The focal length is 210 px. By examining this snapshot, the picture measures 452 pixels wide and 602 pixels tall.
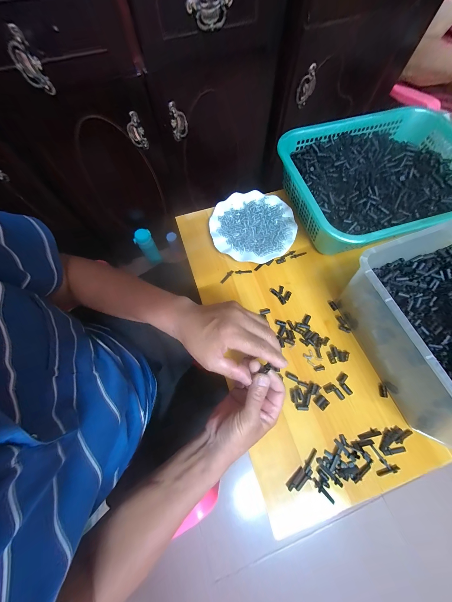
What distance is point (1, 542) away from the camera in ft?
0.491

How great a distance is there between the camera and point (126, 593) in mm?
249

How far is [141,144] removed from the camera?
561 millimetres

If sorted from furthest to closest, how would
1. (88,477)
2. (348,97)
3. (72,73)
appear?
(348,97) > (72,73) > (88,477)

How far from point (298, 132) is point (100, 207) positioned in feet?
2.342

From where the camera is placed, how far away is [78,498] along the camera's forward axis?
0.692ft

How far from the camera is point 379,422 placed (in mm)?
350

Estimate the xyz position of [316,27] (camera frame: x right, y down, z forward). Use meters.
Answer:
(0.196, -0.594, 0.457)

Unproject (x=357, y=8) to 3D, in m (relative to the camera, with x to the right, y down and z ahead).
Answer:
(0.283, -0.631, 0.455)

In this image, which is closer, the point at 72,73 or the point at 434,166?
the point at 72,73

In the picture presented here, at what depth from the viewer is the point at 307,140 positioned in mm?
468

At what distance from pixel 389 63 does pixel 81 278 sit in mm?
940

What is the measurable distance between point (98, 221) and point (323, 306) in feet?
2.840

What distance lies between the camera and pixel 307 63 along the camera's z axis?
513mm

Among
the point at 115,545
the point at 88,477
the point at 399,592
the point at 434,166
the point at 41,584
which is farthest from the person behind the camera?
the point at 399,592

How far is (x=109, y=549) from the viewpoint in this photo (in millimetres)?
253

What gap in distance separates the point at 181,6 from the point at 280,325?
0.616 m

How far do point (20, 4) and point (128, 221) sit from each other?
22.97 inches

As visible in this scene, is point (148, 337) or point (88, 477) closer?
point (88, 477)

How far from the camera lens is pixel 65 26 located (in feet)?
1.198

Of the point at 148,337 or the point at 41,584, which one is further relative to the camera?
the point at 148,337

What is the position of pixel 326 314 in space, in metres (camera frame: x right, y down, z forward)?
(0.195, 0.028, 0.416)

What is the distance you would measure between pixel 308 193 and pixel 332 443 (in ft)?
1.478
